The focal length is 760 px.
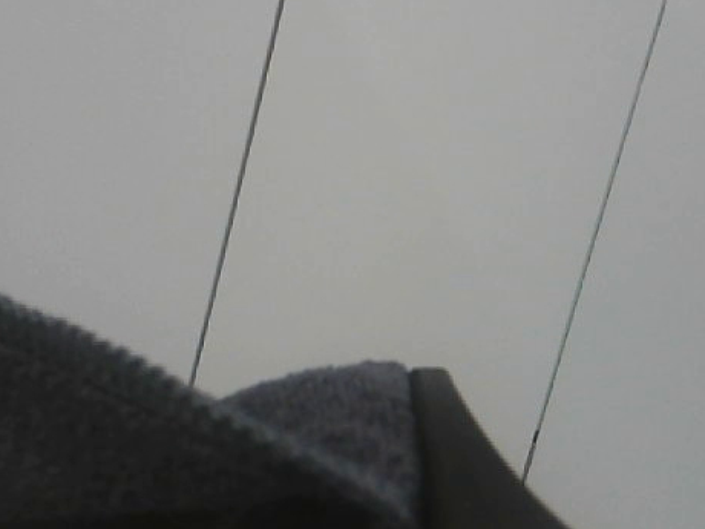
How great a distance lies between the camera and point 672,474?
0.64 meters

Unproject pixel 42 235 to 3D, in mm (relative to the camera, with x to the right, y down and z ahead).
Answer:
(-252, -25, 646)

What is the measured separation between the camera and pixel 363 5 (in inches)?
23.30

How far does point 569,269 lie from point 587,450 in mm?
156

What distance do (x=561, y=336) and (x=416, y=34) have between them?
272 millimetres

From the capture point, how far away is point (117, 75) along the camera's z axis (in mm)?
616

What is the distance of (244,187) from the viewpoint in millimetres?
627

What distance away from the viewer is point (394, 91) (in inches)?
23.69

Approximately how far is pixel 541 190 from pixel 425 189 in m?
0.09

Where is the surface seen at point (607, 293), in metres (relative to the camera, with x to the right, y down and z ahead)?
(0.208, 0.024, 0.617)

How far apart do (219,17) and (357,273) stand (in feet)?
0.76

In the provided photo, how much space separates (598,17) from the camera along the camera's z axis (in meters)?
0.58

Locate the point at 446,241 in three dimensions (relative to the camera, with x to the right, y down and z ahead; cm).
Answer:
(7.7, -1.9, 62.0)

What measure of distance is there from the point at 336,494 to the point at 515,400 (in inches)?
23.04

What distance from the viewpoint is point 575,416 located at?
64.0 centimetres

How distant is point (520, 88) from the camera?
593mm

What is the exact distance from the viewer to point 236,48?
23.80 inches

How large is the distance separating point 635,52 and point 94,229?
45.5 centimetres
